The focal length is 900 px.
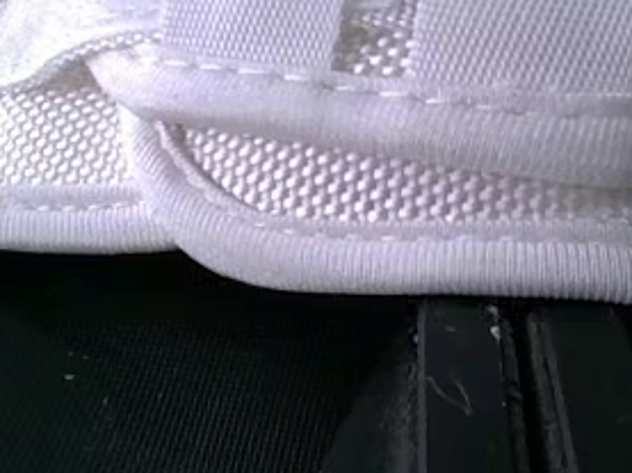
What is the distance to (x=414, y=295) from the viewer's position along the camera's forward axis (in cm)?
7.5

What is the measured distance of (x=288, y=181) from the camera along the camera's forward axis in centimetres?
8.0

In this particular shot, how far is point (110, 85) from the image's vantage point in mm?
90

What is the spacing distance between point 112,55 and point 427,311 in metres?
0.042

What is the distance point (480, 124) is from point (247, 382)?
4.0 centimetres

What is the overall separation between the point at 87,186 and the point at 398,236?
0.124ft

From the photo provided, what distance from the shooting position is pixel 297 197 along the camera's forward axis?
0.262 ft

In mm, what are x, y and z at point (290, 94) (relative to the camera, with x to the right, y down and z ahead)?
(-2, -12, 79)

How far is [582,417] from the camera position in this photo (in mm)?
63

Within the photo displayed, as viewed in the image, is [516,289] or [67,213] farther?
[67,213]

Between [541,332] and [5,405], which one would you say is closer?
[541,332]

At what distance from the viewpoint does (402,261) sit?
74 millimetres

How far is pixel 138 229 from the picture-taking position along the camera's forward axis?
0.093 metres

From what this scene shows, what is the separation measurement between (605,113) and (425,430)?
0.104 feet

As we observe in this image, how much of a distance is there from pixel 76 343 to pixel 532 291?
0.181 feet

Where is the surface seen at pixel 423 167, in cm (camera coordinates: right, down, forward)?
(0.9, -0.6, 7.8)

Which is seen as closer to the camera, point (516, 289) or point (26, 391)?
point (516, 289)

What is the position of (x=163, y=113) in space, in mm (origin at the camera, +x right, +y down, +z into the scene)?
(-14, -12, 86)

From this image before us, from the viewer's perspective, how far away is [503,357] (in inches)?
2.60

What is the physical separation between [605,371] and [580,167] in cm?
1.8

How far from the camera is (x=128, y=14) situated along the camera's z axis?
90 millimetres
